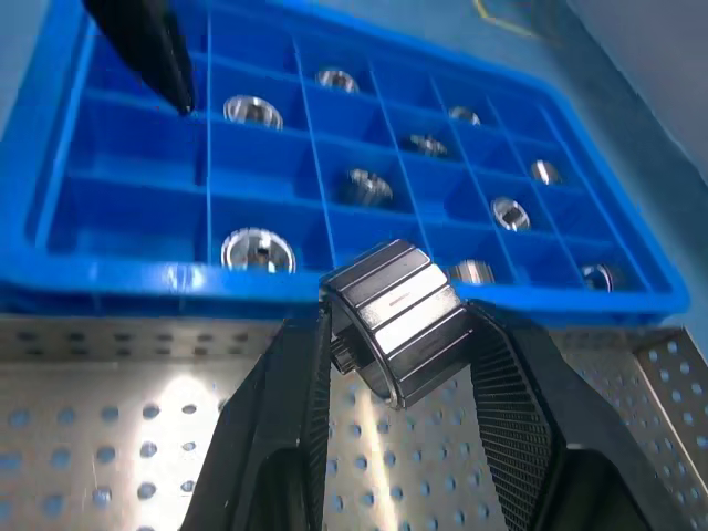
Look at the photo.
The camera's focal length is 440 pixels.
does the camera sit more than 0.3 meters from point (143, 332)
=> Nope
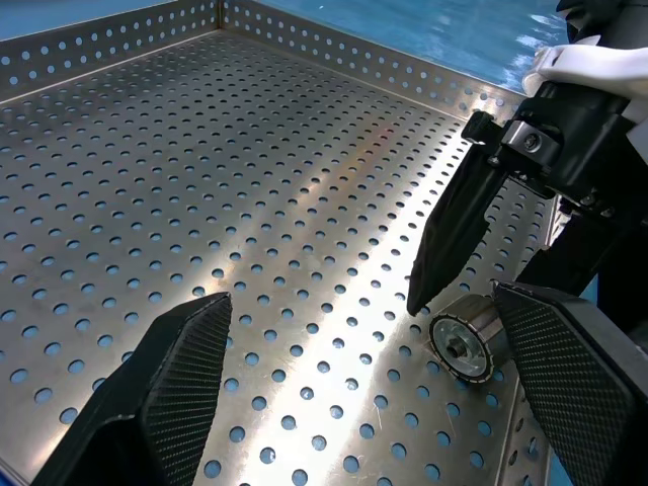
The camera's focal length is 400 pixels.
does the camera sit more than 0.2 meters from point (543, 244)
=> Yep
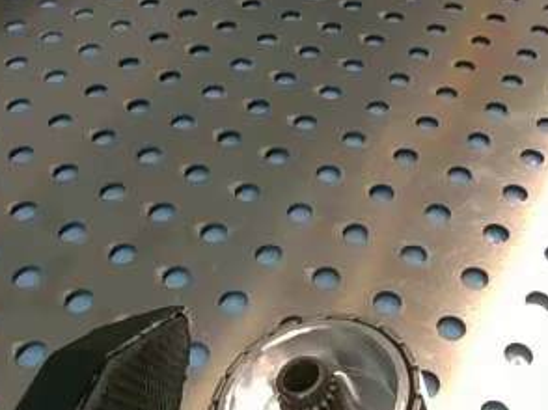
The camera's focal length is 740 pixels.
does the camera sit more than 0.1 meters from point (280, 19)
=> Yep
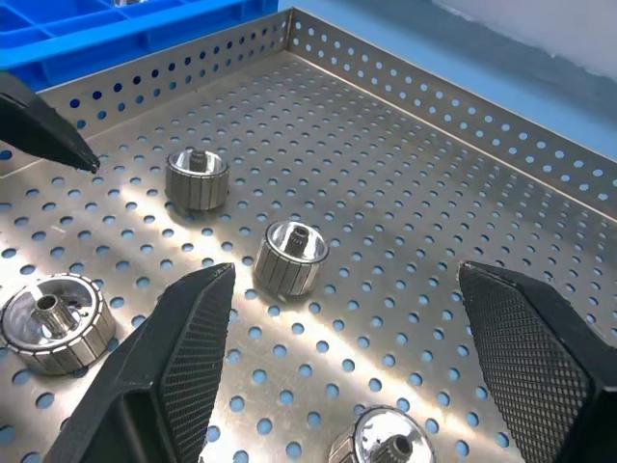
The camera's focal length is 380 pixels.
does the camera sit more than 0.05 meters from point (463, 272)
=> Yep
